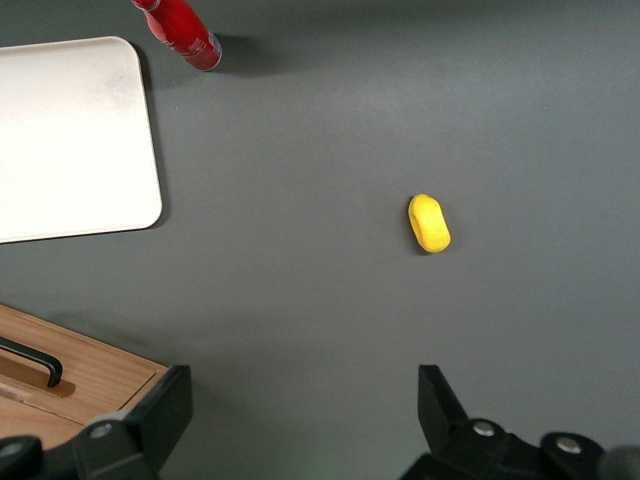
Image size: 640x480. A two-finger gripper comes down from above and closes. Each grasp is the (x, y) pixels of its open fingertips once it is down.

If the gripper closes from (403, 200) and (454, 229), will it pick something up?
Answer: Yes

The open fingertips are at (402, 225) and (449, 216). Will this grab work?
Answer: Yes

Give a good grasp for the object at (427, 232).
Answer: [[406, 230], [445, 216]]

